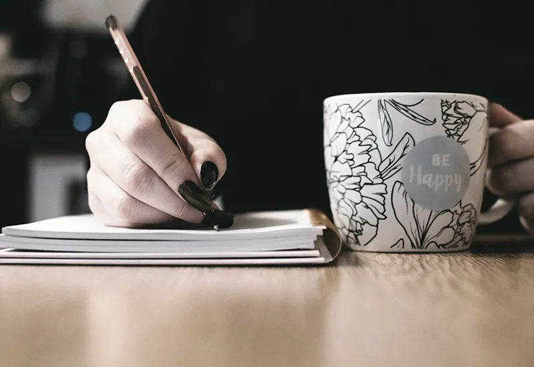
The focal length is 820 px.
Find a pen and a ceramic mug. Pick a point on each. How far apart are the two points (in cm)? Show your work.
Pen: at (145, 87), depth ≈ 45.6 cm
Ceramic mug: at (408, 170), depth ≈ 45.5 cm
Offset across the image ≈ 15.2 cm
Depth offset = 45.6 - 45.5 = 0.1 cm
Distance = √(offset across the image² + depth offset²) = √(15.2² + 0.1²) = 15.2 cm
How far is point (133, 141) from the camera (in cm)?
45.2
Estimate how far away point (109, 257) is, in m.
0.434
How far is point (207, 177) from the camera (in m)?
0.455
